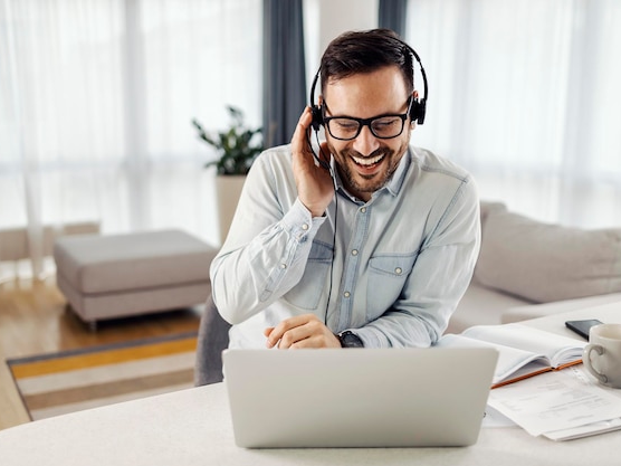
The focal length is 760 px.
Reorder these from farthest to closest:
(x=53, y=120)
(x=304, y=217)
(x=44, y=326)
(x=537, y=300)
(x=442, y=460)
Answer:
(x=53, y=120)
(x=44, y=326)
(x=537, y=300)
(x=304, y=217)
(x=442, y=460)

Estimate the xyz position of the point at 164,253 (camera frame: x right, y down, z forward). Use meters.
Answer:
(-0.78, 0.11, 4.03)

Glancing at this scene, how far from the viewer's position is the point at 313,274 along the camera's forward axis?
5.51 feet

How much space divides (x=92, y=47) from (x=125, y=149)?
73cm

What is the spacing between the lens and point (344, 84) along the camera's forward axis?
4.94ft

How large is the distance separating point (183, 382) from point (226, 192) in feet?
7.20

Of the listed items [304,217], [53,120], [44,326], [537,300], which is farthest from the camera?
[53,120]

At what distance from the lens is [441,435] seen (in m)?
1.09

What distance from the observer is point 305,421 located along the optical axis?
1.07 m

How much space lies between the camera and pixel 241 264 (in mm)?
1573

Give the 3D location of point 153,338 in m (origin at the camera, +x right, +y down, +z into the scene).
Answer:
(-0.80, 0.54, 3.84)

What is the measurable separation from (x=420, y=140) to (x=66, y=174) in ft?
8.74

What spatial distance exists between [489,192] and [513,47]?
1.00m

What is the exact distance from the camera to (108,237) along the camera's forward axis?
4.44 metres

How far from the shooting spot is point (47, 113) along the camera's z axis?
5.08 m

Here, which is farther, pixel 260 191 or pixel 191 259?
pixel 191 259

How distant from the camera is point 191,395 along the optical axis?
4.23ft

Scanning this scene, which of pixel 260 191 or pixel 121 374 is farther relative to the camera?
pixel 121 374

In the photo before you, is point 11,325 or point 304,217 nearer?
point 304,217

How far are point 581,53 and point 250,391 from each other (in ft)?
13.2

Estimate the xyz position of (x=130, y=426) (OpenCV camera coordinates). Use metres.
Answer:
(-0.28, 0.30, 1.16)

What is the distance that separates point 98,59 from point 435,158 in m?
3.96

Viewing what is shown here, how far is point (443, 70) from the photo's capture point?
564 cm
